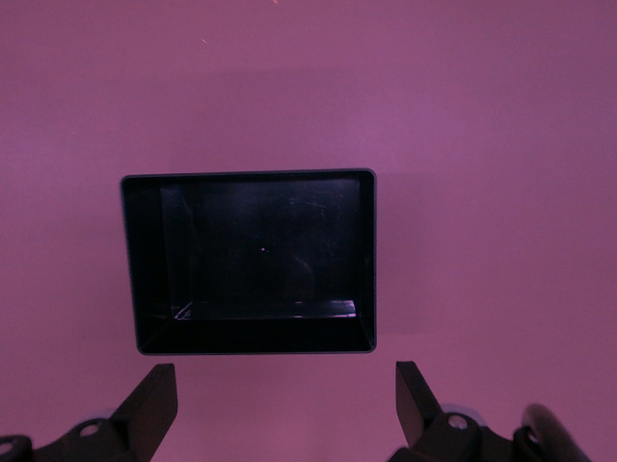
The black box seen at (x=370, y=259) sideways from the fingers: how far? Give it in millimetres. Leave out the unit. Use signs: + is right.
93
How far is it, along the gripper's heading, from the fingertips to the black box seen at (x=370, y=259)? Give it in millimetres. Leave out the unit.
332
